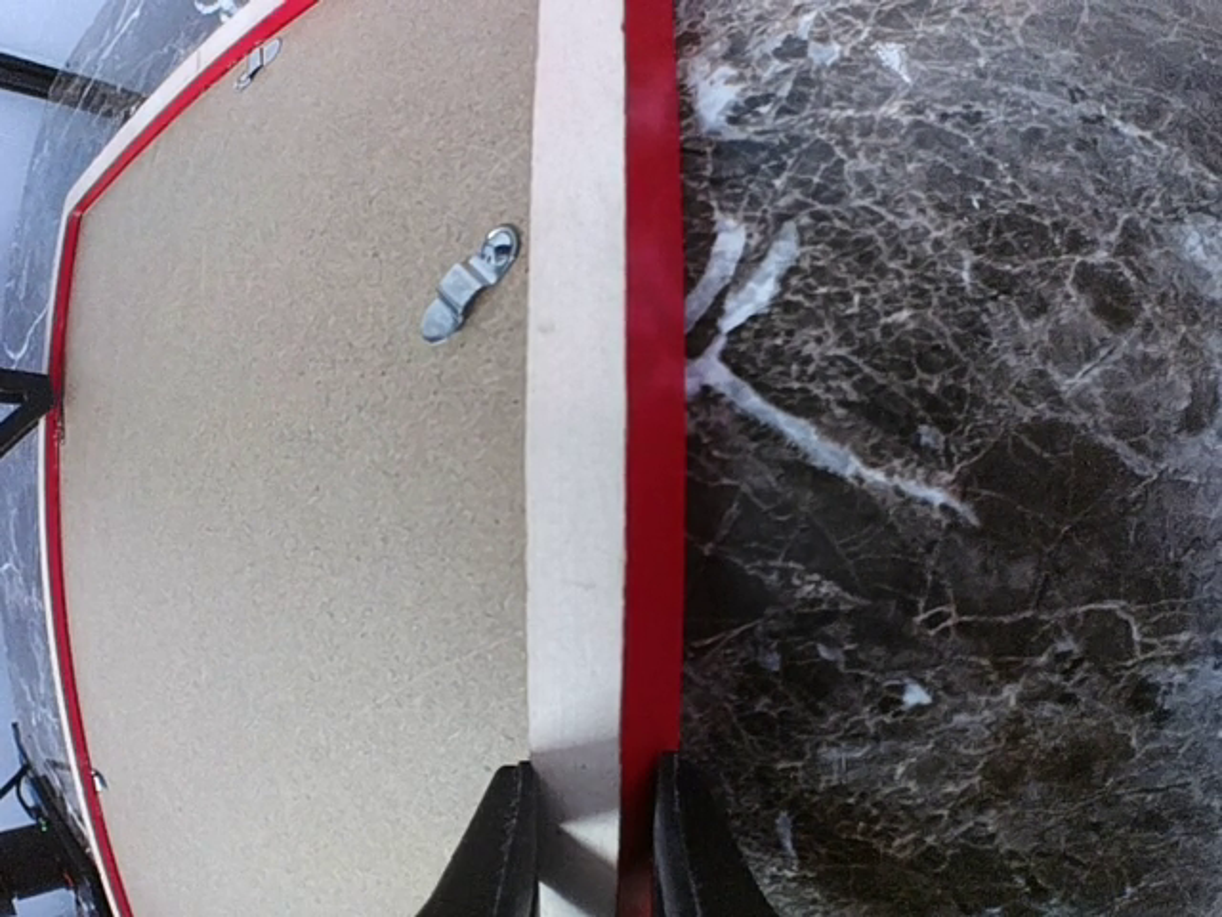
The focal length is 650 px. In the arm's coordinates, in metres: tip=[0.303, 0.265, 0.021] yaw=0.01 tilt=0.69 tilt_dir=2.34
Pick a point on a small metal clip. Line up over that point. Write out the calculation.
Small metal clip: pixel (468, 277)
Where the gripper would land: (596, 791)
Error right in the image ≈ -0.027 m
Error up in the image ≈ 0.085 m
Image right, in the arm's axes = (cos(yaw), sin(yaw)) = (cos(0.01), sin(0.01)) = (1.000, 0.010)
Image up, in the arm's axes = (-sin(yaw), cos(yaw)) = (-0.010, 1.000)
Move = error right × image right + error up × image up = -0.027 × (1.000, 0.010) + 0.085 × (-0.010, 1.000) = (-0.028, 0.085) m
Target = tip + move = (0.303, 0.265) + (-0.028, 0.085) = (0.275, 0.350) m
Length of the move = √((-0.028)² + 0.085²) = 0.089 m
Lined up to begin with (within 0.02 m)? 0.089 ≥ 0.02, so no
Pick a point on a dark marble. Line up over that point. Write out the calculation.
Dark marble: pixel (951, 692)
Where the gripper would land: (596, 791)
Error right in the image ≈ 0.051 m
Error up in the image ≈ 0.018 m
Image right, in the arm's axes = (cos(yaw), sin(yaw)) = (cos(0.01), sin(0.01)) = (1.000, 0.010)
Image up, in the arm's axes = (-sin(yaw), cos(yaw)) = (-0.010, 1.000)
Move = error right × image right + error up × image up = 0.051 × (1.000, 0.010) + 0.018 × (-0.010, 1.000) = (0.051, 0.019) m
Target = tip + move = (0.303, 0.265) + (0.051, 0.019) = (0.354, 0.284) m
Length of the move = √(0.051² + 0.019²) = 0.054 m
Lined up to begin with (within 0.02 m)? 0.054 ≥ 0.02, so no
